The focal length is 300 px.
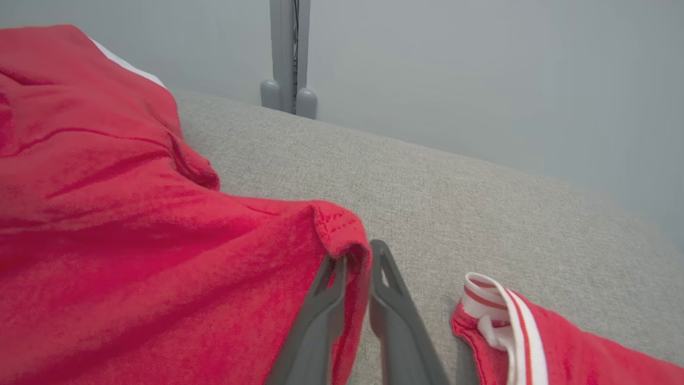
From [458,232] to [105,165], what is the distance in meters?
0.197

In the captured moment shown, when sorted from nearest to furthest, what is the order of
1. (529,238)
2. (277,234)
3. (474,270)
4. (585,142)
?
(277,234), (474,270), (529,238), (585,142)

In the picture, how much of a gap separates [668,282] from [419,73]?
0.446 metres

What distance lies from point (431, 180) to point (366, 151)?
62mm

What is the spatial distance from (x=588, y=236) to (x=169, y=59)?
0.733 metres

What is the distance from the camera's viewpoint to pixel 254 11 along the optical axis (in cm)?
53.3

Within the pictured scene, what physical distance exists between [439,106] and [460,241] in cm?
43.1

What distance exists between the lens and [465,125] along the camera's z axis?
578mm

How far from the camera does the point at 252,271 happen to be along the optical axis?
11.7 centimetres

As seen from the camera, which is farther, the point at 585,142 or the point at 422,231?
the point at 585,142

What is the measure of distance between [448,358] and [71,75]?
0.768 ft

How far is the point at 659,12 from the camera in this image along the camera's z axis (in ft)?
1.308

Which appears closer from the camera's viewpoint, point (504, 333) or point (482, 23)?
point (504, 333)

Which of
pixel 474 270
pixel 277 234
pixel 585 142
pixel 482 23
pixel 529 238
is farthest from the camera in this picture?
pixel 585 142

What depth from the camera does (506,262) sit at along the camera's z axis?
0.186 meters

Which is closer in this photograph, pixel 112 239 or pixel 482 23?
pixel 112 239

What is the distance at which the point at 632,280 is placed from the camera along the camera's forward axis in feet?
0.634

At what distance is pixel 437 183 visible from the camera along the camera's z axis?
24.5 cm

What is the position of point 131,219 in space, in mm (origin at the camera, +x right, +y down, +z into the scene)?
(-83, 11, 119)

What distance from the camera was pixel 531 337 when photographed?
111 mm

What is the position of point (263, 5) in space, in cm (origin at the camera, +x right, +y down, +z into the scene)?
(-12.9, -30.7, 52.2)

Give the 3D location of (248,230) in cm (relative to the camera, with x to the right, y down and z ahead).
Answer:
(-3.9, 1.6, 12.3)

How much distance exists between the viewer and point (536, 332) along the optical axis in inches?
4.45
